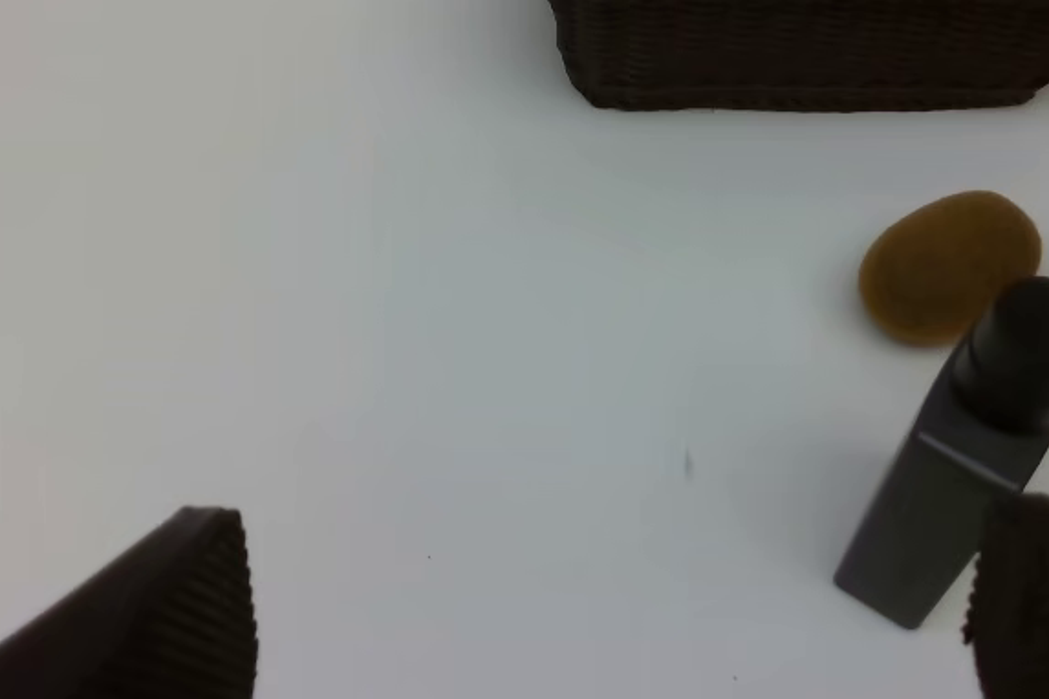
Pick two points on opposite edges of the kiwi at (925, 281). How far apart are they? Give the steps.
Physical size ≈ 7.8 cm
Endpoints: (876, 324), (1013, 206)
Size in pixels = sqrt((1013 - 876)^2 + (324 - 206)^2) = 181 px
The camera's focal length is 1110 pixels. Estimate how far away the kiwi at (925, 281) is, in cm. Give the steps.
Distance = focal length * physical size / size in pixels = 1110 * 7.8 / 181 = 47.8 cm
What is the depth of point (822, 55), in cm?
57.4
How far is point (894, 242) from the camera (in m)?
0.496
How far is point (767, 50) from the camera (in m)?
0.570
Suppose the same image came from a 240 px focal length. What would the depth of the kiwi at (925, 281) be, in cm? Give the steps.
Distance = focal length * physical size / size in pixels = 240 * 7.8 / 181 = 10.3 cm
